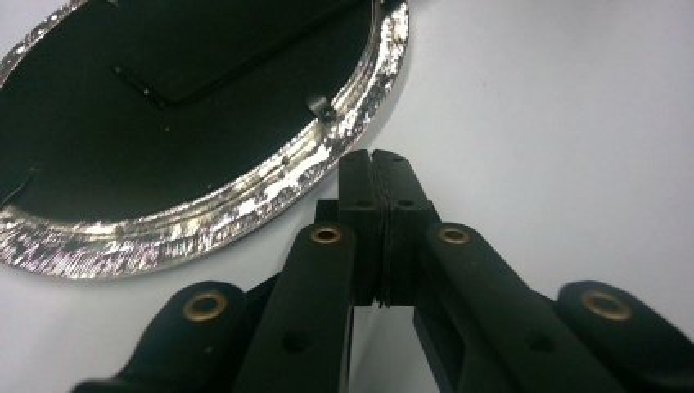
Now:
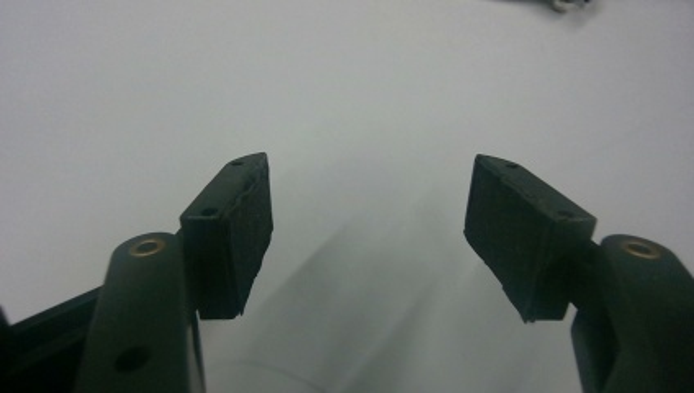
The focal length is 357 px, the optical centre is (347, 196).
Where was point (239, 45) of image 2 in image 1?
out of view
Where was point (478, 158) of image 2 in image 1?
on the gripper
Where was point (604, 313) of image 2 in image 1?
on the gripper
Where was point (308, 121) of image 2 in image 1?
out of view
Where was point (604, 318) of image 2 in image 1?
on the gripper
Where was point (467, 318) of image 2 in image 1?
out of view
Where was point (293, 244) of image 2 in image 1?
out of view
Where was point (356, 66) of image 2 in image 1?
out of view
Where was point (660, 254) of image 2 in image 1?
on the gripper
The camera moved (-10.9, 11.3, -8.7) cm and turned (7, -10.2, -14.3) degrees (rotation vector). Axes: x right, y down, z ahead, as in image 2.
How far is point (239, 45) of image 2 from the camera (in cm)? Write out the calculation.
Match in image 1: out of view, so can't triangulate
Depth ~ 18.8 cm
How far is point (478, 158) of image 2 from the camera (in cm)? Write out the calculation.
Match in image 1: it moves with the camera, so can't triangulate
Depth ~ 10.3 cm
